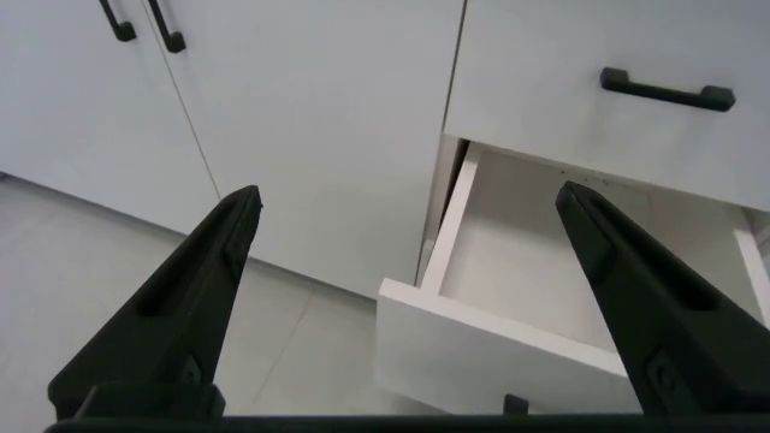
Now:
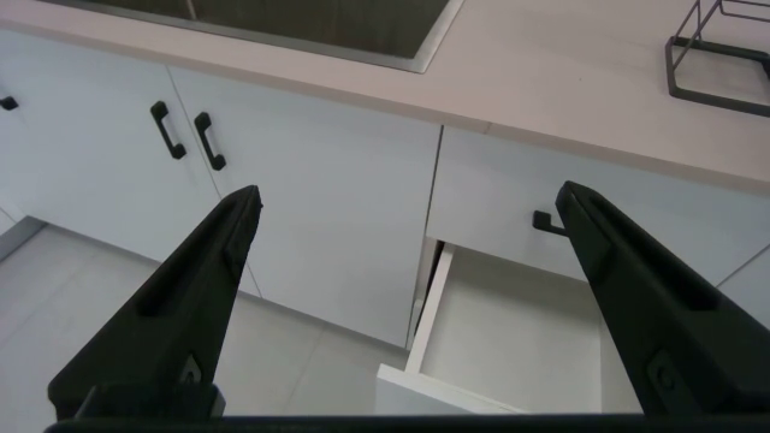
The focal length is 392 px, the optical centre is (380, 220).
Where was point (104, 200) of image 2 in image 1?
[51, 128]
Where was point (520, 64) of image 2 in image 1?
out of view
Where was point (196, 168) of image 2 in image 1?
[149, 57]
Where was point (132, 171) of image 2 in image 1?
[77, 76]
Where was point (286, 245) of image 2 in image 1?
[266, 171]
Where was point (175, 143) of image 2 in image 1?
[120, 21]
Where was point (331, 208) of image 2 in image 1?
[320, 102]
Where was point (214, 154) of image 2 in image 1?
[170, 31]
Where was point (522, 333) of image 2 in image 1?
[565, 275]
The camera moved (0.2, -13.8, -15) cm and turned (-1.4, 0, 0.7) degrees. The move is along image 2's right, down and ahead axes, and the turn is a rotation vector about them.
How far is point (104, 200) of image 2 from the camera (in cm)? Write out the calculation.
Same point in image 1: (51, 128)
Lens distortion: small
Corrected for the turn = (51, 128) rotated by (1.4, 0, -0.7) degrees = (48, 122)
Parallax in y = 122 - 200 = -78 px
Pixels from centre = 122 - 220 = -98 px
Depth = (focal length * move down - pixels from centre * move ahead) / parallax = (392 * (-13.8) - (-98) * (-15)) / (-78) = (-5409.6 - 1470) / (-78) = -6879.6 / (-78) = 88.2 cm
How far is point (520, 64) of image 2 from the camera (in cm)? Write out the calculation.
Same point in image 1: out of view, so can't triangulate
Estimated depth: about 50.1 cm
